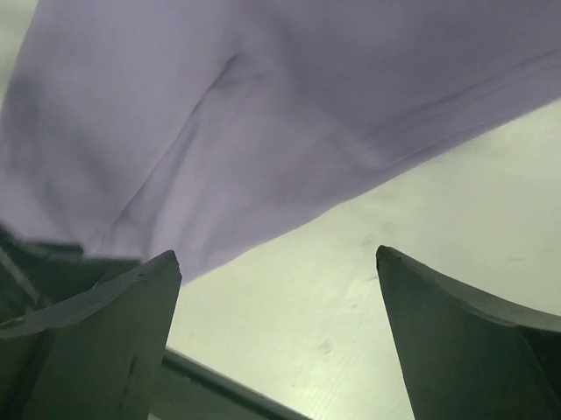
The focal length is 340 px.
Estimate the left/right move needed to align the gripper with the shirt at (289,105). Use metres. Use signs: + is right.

+0.008

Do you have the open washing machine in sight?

no

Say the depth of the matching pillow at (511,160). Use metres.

matching pillow not found

